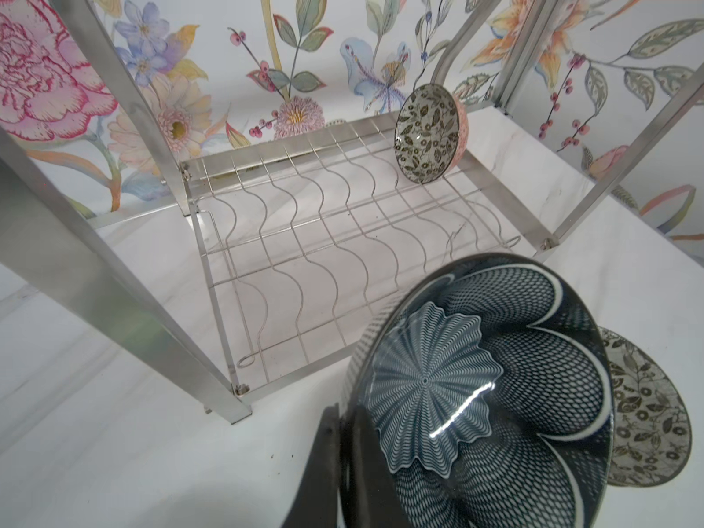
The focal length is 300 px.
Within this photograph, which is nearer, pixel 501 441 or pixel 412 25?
pixel 501 441

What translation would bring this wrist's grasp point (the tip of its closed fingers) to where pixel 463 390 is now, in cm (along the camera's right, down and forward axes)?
(5.6, 0.8, 5.0)

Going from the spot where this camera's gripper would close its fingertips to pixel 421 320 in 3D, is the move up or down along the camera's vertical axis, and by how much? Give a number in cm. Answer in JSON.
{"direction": "up", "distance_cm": 2.6}

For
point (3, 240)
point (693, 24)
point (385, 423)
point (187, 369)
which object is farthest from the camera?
point (693, 24)

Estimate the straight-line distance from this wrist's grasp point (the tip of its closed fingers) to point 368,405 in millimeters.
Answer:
29

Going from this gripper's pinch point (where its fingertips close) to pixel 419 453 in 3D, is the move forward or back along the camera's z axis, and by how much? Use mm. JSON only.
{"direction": "forward", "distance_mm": 41}

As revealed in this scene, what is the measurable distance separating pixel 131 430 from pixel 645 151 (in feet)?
1.669

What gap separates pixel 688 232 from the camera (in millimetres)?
488

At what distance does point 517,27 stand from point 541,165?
0.857ft

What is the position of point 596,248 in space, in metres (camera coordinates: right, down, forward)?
(0.350, -0.021, 0.431)

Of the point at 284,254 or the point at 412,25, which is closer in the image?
the point at 284,254

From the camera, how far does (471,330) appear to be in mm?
139

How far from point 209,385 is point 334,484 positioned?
162 millimetres

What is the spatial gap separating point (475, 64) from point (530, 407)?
64.2 centimetres

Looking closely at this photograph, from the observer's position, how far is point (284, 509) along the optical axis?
0.253 meters

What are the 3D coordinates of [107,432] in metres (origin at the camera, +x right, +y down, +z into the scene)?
(-0.224, 0.144, 0.270)

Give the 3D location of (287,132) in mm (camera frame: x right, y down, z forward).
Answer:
(-107, -205, 484)

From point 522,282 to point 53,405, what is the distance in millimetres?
402

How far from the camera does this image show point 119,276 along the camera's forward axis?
0.336ft

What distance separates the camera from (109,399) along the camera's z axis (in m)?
0.283

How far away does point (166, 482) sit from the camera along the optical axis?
255mm

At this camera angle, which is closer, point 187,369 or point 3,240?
point 3,240

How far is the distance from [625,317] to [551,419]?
34.9 cm

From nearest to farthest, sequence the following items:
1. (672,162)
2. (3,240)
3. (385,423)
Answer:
1. (3,240)
2. (385,423)
3. (672,162)

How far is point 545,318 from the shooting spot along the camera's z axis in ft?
0.420

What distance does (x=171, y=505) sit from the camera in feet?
0.814

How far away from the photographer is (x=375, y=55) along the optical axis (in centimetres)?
47.6
